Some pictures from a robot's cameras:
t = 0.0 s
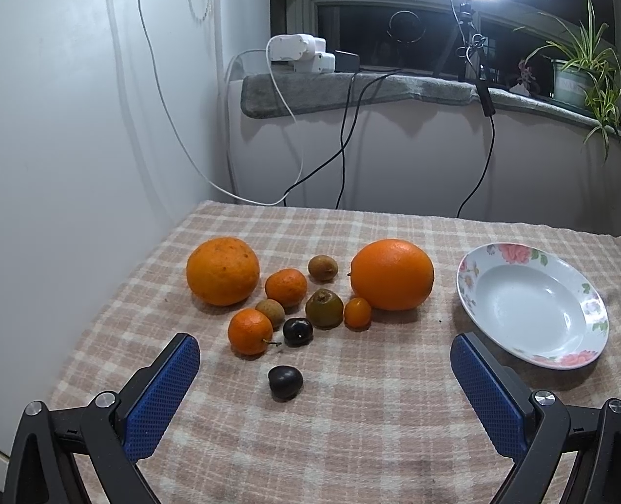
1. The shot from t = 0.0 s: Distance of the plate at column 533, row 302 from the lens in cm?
approx. 25.2 centimetres
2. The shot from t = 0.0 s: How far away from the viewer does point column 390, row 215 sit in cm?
approx. 42.4 centimetres
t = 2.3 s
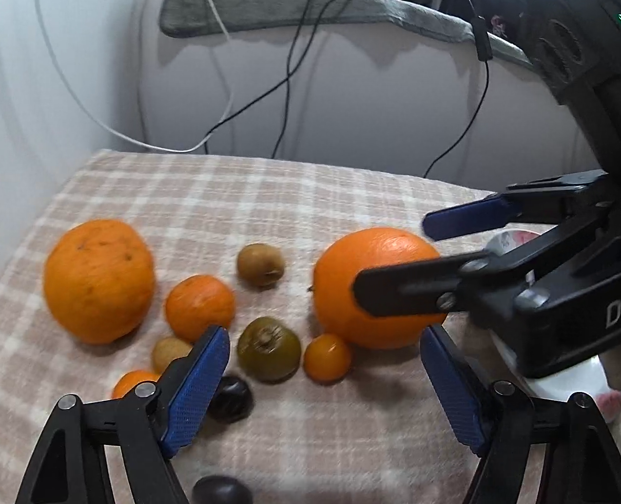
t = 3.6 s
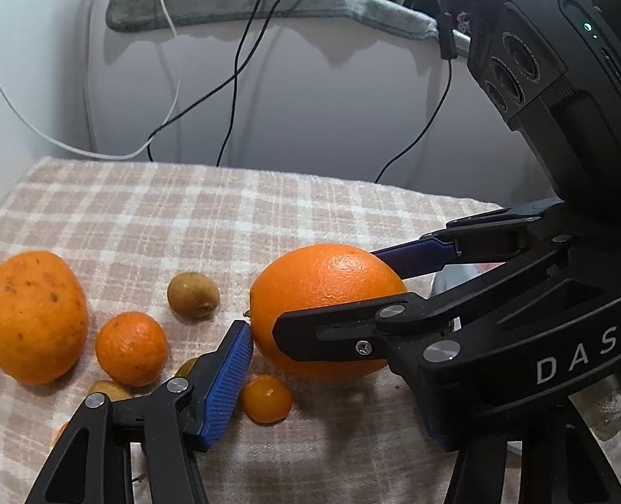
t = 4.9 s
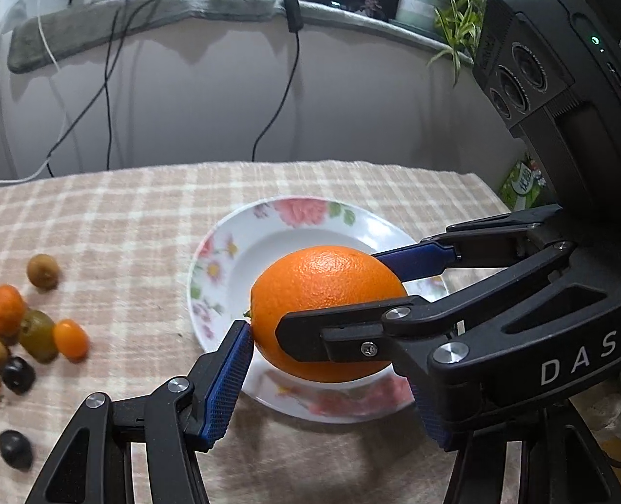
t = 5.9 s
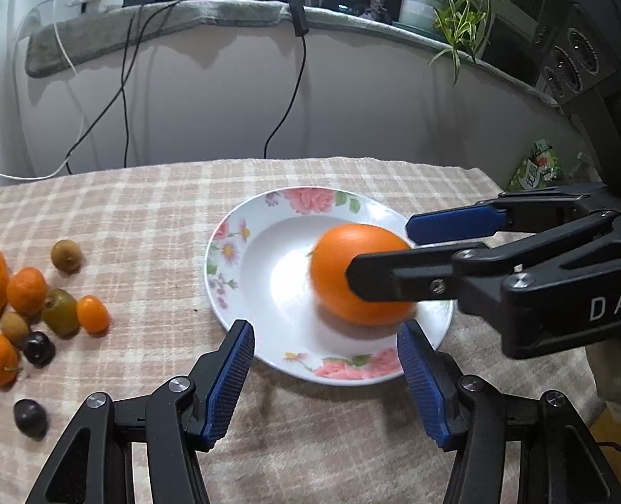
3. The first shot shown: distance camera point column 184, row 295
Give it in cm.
approx. 30.1 centimetres
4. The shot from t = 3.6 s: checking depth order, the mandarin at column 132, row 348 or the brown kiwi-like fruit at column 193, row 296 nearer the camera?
the mandarin
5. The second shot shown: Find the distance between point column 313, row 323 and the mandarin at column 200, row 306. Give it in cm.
approx. 6.8 centimetres
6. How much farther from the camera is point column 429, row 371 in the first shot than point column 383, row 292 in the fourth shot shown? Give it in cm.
9.4 centimetres
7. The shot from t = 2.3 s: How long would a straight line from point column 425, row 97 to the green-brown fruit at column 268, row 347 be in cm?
approx. 41.5 centimetres
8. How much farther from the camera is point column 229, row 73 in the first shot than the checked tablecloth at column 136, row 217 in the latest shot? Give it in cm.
24.3 centimetres
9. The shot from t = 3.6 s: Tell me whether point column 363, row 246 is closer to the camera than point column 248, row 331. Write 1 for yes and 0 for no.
0
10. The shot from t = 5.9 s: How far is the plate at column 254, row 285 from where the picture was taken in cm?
approx. 20.8 centimetres
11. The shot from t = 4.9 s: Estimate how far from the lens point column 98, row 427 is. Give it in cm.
approx. 5.3 centimetres
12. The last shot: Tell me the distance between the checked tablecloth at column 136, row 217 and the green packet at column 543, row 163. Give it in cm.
approx. 90.9 centimetres
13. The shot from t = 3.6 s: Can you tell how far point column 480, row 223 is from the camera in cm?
approx. 13.3 centimetres
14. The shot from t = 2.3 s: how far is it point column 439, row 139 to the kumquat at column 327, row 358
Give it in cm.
approx. 42.5 centimetres
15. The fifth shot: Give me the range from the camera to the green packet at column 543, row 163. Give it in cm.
approx. 61.8 centimetres
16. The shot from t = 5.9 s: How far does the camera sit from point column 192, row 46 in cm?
approx. 34.1 centimetres
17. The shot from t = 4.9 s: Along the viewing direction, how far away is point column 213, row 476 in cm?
approx. 12.0 centimetres
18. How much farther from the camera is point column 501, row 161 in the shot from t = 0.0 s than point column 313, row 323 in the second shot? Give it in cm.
30.5 centimetres
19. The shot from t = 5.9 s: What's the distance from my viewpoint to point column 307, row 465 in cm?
approx. 13.6 centimetres
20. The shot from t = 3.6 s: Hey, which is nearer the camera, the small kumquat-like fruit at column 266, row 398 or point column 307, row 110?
the small kumquat-like fruit at column 266, row 398
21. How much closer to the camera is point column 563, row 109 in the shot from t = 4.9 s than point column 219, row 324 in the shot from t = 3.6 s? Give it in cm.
11.0 centimetres
